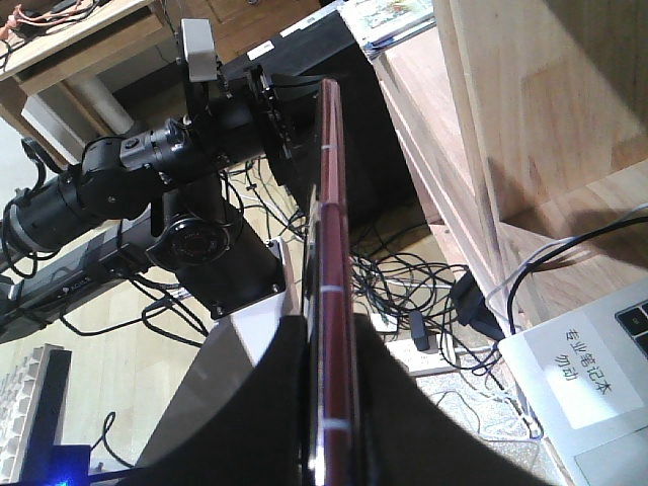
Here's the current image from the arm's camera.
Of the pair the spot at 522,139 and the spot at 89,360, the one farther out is the spot at 89,360.
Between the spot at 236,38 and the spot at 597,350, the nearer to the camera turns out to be the spot at 597,350.
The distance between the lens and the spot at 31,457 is 50 centimeters.
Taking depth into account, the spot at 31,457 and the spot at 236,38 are 154 centimeters apart.
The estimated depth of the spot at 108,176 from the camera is 40 centimeters.
